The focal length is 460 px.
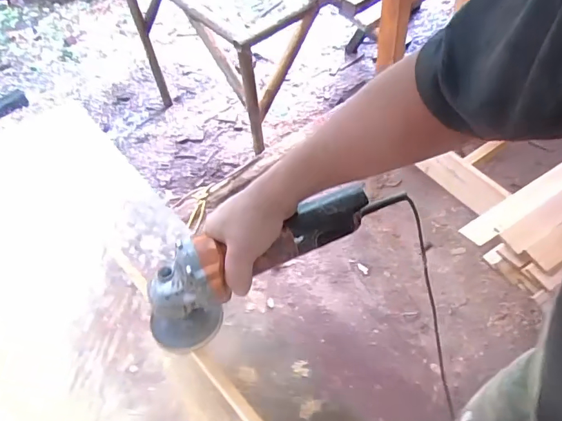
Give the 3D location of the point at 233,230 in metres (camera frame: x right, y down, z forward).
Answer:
(-0.049, 0.020, 0.478)

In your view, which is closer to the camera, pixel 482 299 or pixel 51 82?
pixel 482 299

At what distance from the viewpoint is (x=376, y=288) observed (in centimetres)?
145.8

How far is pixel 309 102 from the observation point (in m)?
2.243

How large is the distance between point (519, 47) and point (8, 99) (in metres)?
2.617

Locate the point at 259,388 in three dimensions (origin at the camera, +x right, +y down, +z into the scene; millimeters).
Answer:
(-27, 226, 582)

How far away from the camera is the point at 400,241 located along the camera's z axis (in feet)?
5.073

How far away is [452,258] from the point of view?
58.95 inches

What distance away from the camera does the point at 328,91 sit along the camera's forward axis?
7.473 feet

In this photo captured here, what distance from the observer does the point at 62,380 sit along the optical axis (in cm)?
62.1

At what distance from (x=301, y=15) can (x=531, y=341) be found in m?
1.258

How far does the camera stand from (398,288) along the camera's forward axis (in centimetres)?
144.4

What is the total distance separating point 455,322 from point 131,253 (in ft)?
3.306

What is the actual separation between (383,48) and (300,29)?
1.000ft

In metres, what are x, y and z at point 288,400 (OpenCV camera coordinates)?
(0.009, 0.236, 0.571)

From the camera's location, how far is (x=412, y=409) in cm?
122.7

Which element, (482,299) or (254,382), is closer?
(254,382)

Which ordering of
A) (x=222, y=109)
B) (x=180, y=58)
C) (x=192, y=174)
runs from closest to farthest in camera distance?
(x=192, y=174)
(x=222, y=109)
(x=180, y=58)

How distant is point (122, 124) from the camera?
2263 mm

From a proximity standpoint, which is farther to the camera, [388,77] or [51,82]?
[51,82]

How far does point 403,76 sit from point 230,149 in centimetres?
176.2

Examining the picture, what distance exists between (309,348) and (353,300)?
8.22 inches

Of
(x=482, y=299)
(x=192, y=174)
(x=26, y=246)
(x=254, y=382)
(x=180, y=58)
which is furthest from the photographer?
(x=180, y=58)
